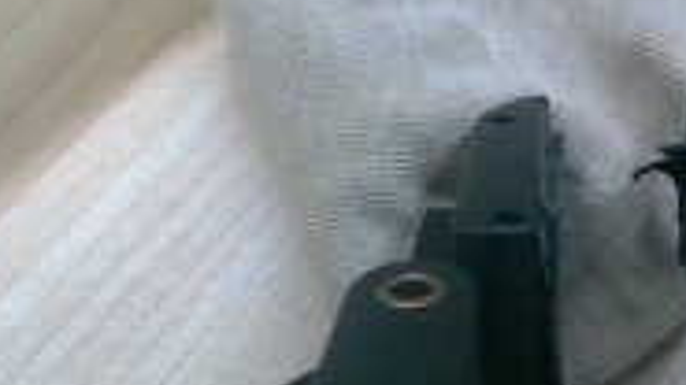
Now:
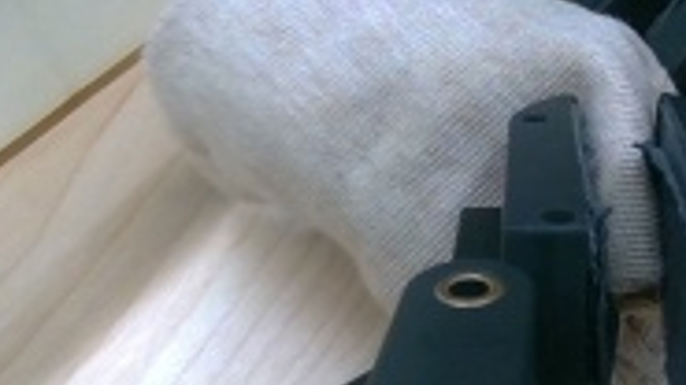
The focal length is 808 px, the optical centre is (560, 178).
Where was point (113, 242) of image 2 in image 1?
out of view
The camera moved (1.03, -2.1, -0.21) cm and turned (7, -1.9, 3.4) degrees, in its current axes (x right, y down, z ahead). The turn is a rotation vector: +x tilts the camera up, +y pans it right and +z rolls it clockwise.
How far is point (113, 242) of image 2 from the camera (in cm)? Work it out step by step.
In image 1: out of view, so can't triangulate
Depth ≈ 14.3 cm
